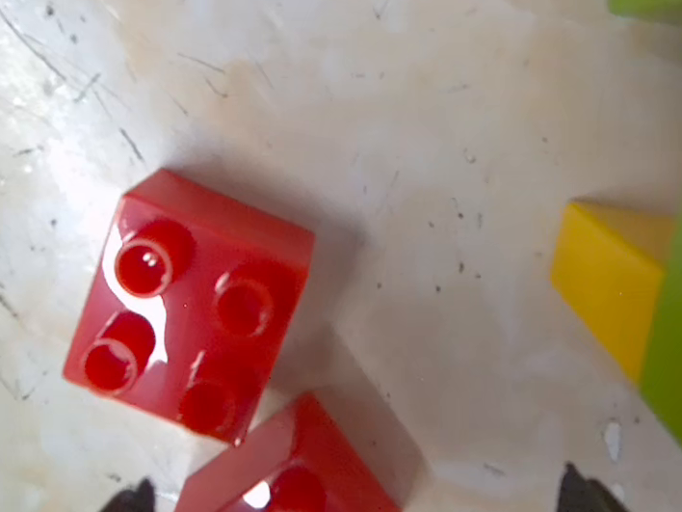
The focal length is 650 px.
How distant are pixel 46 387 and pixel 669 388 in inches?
4.33

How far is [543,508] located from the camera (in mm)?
137

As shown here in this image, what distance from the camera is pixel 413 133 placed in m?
0.12

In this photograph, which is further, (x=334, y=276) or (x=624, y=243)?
(x=334, y=276)

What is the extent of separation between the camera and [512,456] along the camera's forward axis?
0.13 m

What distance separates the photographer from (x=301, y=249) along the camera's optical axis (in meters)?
0.11

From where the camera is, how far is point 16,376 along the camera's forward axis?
0.13 meters

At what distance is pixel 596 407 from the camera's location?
0.429 feet

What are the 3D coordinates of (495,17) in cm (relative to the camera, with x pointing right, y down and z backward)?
(2.8, -4.0, -11.0)

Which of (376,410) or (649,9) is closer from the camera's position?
(649,9)

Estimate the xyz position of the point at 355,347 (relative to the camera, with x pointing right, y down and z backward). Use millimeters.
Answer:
(3, 15, -128)

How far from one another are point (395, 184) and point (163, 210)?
0.04 m

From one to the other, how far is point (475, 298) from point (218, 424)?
0.05 meters

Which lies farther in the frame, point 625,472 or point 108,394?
point 625,472

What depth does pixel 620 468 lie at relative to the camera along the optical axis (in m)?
0.13

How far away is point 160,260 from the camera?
0.340ft

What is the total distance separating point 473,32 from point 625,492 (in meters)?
0.09

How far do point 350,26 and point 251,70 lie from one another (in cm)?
1.9

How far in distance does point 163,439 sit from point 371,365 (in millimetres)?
43

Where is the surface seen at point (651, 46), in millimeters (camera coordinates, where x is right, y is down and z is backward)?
(56, -35, -111)

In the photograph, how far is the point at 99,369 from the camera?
0.346 feet
